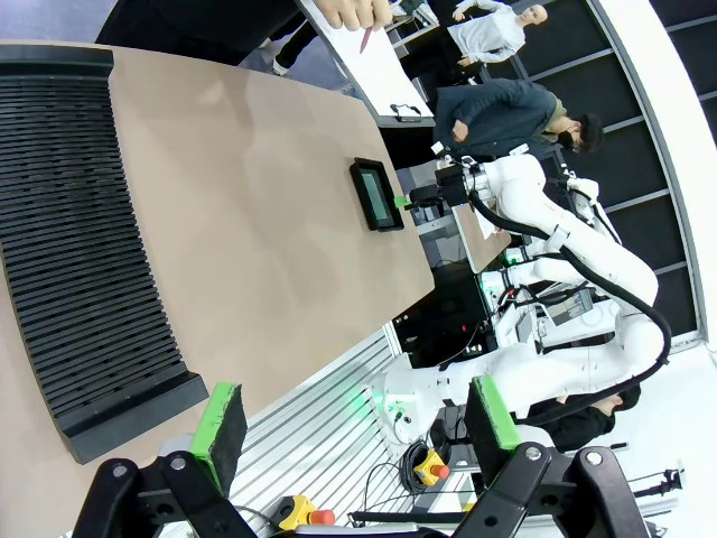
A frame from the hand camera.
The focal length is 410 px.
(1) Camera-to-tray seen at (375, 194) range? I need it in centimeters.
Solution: 100.1 cm
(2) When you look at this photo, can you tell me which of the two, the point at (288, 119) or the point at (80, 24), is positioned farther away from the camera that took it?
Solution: the point at (80, 24)
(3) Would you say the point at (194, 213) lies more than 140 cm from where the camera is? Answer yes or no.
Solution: no
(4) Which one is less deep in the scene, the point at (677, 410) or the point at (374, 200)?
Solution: the point at (374, 200)
